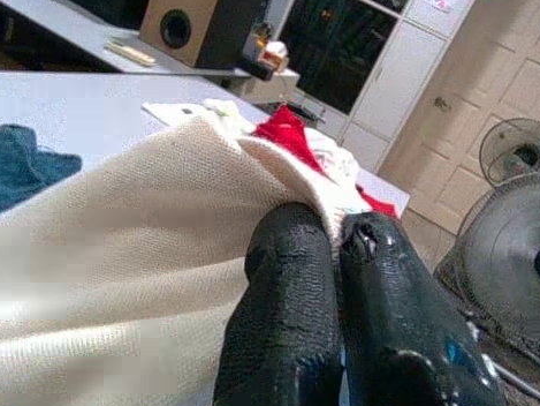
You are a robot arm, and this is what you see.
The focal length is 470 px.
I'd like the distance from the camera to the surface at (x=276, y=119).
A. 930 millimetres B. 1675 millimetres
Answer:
A
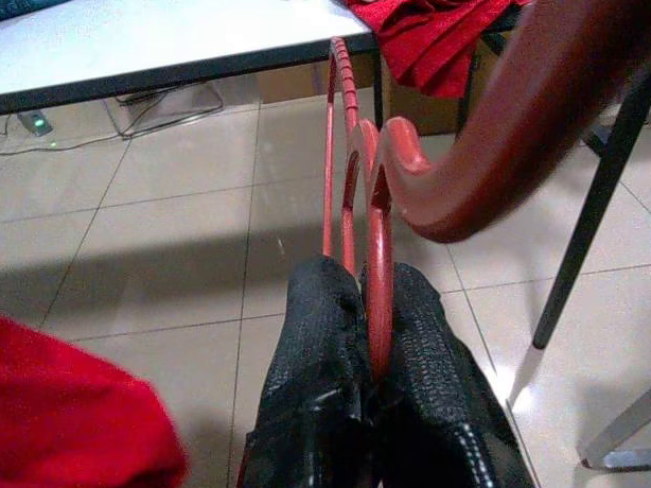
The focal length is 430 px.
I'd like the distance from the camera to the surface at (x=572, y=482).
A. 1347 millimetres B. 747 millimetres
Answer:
B
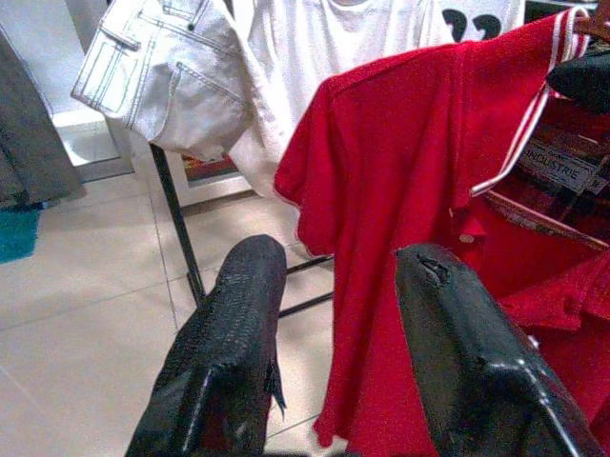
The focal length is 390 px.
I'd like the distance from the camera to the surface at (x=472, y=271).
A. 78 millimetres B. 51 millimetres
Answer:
A
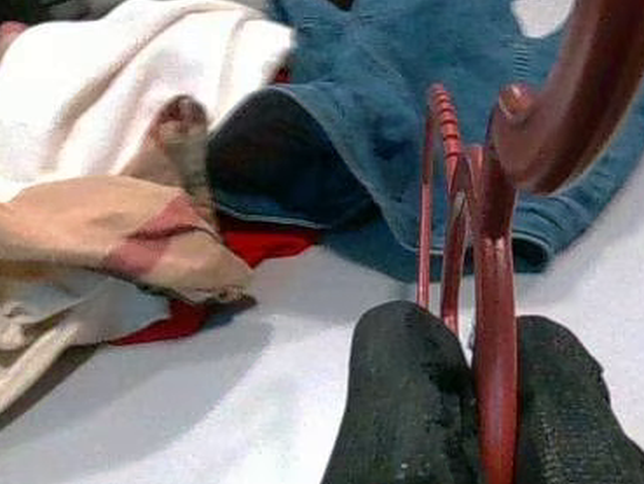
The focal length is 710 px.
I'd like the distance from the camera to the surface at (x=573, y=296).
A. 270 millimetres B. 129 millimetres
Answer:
A
